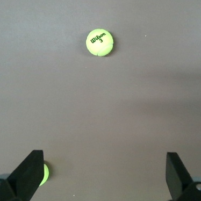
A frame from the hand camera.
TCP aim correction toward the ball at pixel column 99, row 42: left by 3.6 centimetres and up by 13.5 centimetres
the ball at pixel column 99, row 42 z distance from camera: 50.7 centimetres
